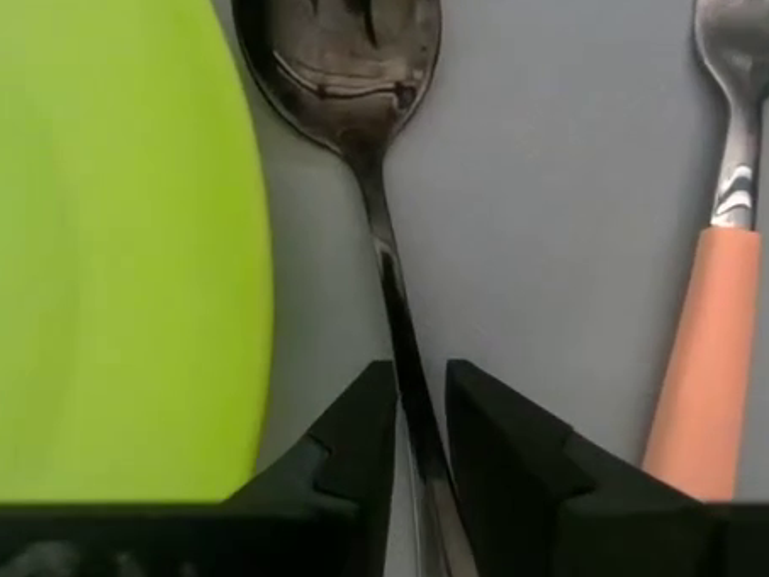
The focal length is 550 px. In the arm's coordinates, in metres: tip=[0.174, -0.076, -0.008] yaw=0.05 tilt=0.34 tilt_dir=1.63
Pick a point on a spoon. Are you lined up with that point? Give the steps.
Spoon: pixel (338, 39)
Spot straight below the gripper: (428, 378)
Offset right in the picture ≈ -0.018 m
Offset up in the picture ≈ 0.068 m
Picture right, in the arm's axes = (cos(yaw), sin(yaw)) = (cos(0.05), sin(0.05)) = (0.999, 0.050)
Picture up, in the arm's axes = (-sin(yaw), cos(yaw)) = (-0.050, 0.999)
Move = offset right × picture right + offset up × picture up = -0.018 × (0.999, 0.050) + 0.068 × (-0.050, 0.999) = (-0.021, 0.067) m
Target = tip + move = (0.174, -0.076) + (-0.021, 0.067) = (0.153, -0.009) m
Distance to move = √((-0.021)² + 0.067²) = 0.070 m
Lined up (within 0.02 m)? 0.070 ≥ 0.02, so no
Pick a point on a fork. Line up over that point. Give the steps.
Fork: pixel (754, 16)
Spot straight below the gripper: (428, 378)
Offset right in the picture ≈ 0.068 m
Offset up in the picture ≈ 0.074 m
Picture right, in the arm's axes = (cos(yaw), sin(yaw)) = (cos(0.05), sin(0.05)) = (0.999, 0.050)
Picture up, in the arm's axes = (-sin(yaw), cos(yaw)) = (-0.050, 0.999)
Move = offset right × picture right + offset up × picture up = 0.068 × (0.999, 0.050) + 0.074 × (-0.050, 0.999) = (0.064, 0.077) m
Target = tip + move = (0.174, -0.076) + (0.064, 0.077) = (0.238, 0.001) m
Distance to move = √(0.064² + 0.077²) = 0.100 m
Lined up before the move (within 0.02 m)? 0.100 ≥ 0.02, so no
